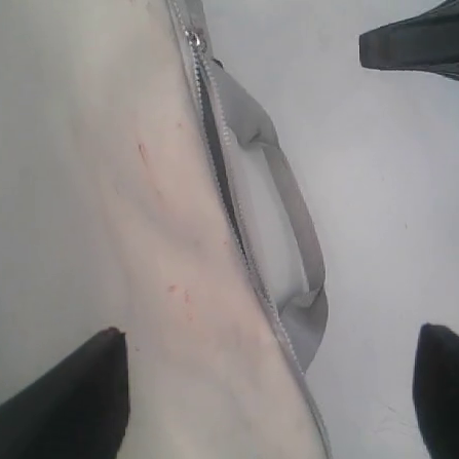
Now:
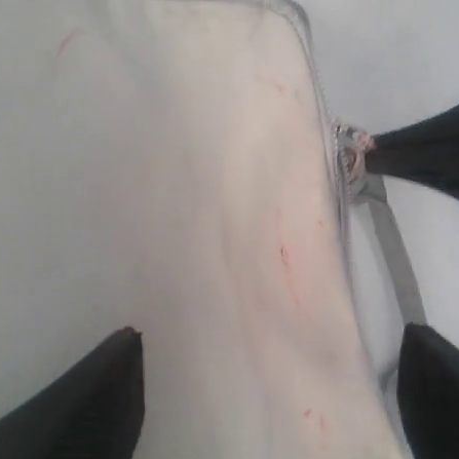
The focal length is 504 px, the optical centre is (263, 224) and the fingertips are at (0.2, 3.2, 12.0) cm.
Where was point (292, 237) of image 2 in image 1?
[149, 136]
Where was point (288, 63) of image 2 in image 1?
out of view
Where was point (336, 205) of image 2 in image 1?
[196, 110]
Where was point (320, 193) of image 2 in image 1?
[179, 100]
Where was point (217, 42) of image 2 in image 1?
out of view
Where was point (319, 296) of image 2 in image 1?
[185, 188]
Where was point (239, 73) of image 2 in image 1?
out of view
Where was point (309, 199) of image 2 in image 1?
[167, 105]
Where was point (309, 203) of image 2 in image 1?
[167, 108]
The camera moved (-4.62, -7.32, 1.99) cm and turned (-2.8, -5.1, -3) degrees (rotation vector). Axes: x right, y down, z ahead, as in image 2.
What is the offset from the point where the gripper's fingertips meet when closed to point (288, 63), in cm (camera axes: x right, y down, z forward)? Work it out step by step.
In image 1: out of view, so can't triangulate
Depth ~ 24.8 cm
Right of the camera = (x - centre x) * depth / focal length = (288 - 263) * 24.8 / 504 = 1.2 cm
Down from the camera = (y - centre y) * depth / focal length = (63 - 224) * 24.8 / 504 = -7.9 cm
Offset = (right, down, depth) - fingertips = (1.2, -7.9, 24.8) - (0.2, 3.2, 12.0) = (1.0, -11.1, 12.8) cm
Between the fingers? no
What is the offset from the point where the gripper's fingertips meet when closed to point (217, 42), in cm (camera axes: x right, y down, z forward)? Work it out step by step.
In image 1: out of view, so can't triangulate
Depth ~ 25.2 cm
Right of the camera = (x - centre x) * depth / focal length = (217 - 263) * 25.2 / 504 = -2.3 cm
Down from the camera = (y - centre y) * depth / focal length = (42 - 224) * 25.2 / 504 = -9.1 cm
Offset = (right, down, depth) - fingertips = (-2.3, -9.1, 25.2) - (0.2, 3.2, 12.0) = (-2.5, -12.3, 13.2) cm
Between the fingers? no
